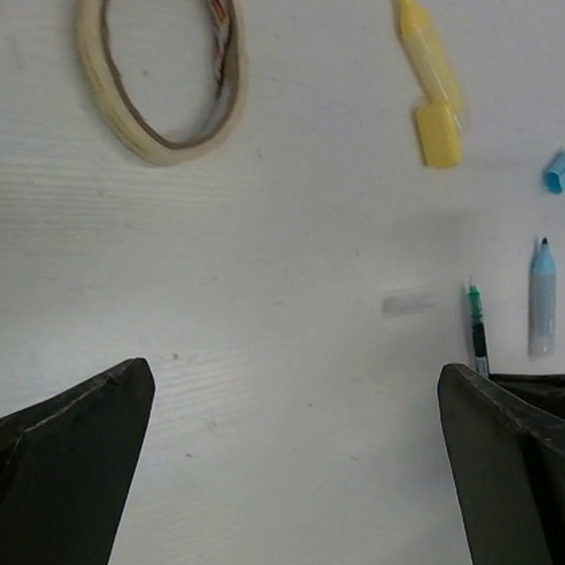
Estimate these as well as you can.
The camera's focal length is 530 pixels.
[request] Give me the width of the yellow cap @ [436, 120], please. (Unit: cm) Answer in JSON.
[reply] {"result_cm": 2.5}
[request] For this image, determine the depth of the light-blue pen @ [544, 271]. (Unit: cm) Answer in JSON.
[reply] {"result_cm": 44.7}
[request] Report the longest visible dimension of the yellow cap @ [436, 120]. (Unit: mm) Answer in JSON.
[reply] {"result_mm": 41}
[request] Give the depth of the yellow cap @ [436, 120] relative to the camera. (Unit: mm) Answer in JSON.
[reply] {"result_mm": 345}
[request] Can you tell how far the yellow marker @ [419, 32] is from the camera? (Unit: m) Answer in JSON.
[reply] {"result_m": 0.333}
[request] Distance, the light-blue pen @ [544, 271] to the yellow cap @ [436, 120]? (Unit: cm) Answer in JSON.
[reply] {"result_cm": 17.9}
